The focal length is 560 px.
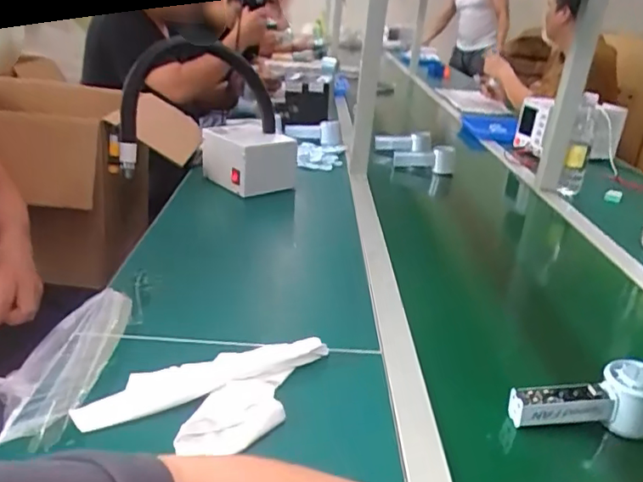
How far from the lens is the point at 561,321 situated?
5.107 feet

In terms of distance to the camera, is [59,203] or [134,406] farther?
[59,203]

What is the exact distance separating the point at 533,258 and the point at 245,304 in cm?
75.9

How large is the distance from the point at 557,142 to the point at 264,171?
726mm

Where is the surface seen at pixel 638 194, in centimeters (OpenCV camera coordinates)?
(74.5, -10.9, 132.1)

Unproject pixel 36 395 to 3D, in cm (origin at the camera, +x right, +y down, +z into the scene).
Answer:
(-27.0, 14.6, 53.8)

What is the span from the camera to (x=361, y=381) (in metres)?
0.61

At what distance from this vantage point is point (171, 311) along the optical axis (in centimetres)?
123.1

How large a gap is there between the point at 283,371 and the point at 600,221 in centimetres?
105.5

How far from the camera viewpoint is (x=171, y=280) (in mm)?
1249

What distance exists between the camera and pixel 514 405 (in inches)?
22.36

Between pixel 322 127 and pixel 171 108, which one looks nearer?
pixel 171 108

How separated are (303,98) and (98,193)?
2.991 feet

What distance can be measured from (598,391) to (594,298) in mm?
978

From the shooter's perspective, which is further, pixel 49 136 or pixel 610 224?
pixel 610 224

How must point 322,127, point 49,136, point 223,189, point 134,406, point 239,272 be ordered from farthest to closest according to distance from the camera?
point 322,127, point 239,272, point 223,189, point 49,136, point 134,406

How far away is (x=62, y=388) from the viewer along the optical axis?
0.54 meters

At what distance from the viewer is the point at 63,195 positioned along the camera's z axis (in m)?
1.04

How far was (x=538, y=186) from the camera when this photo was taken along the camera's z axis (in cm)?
135.1

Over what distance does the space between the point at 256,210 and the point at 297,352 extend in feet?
1.85

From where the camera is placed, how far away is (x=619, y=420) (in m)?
0.57

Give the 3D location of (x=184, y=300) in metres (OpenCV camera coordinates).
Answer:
(-0.297, 0.130, 1.230)

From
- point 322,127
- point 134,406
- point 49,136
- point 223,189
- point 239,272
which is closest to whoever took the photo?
point 134,406
